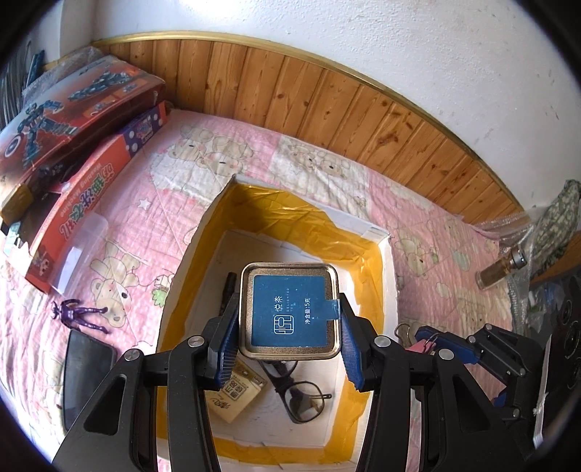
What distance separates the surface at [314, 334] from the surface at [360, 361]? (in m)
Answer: 0.028 m
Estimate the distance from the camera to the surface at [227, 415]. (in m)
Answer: 0.188 m
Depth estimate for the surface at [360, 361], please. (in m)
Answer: 0.069 m
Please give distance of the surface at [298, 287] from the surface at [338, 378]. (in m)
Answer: 0.248 m
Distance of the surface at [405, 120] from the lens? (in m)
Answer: 0.433 m
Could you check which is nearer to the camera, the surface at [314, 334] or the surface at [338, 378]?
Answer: the surface at [314, 334]
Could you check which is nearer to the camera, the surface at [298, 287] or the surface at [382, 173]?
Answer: the surface at [298, 287]
